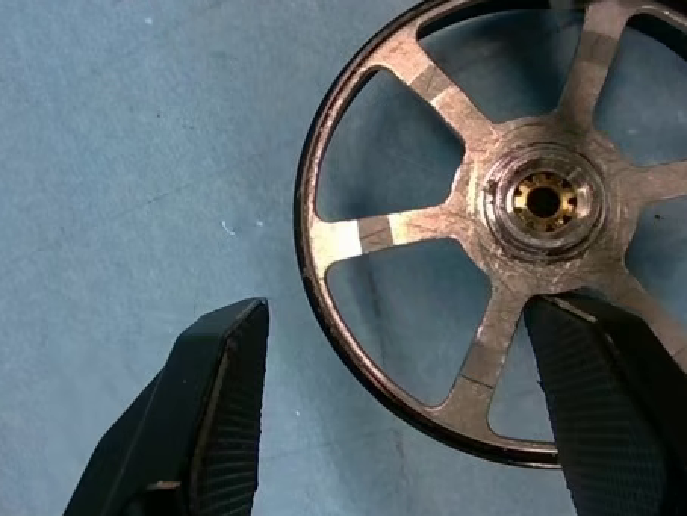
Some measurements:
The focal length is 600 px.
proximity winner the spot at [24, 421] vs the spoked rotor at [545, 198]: the spoked rotor at [545, 198]
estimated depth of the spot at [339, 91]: 115 mm
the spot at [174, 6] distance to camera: 140 mm
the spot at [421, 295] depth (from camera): 138 mm
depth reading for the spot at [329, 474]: 150 mm
